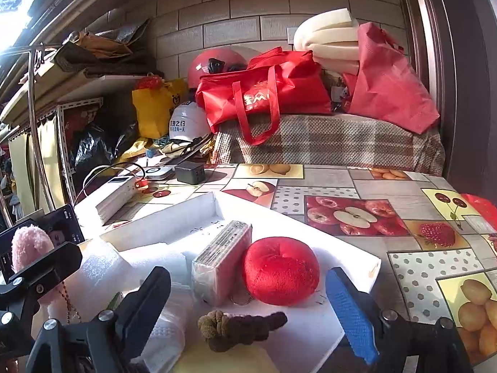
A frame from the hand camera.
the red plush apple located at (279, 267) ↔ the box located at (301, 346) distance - 0.067 m.
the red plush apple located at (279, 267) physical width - 0.062 m.
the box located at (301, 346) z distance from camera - 0.146 m.
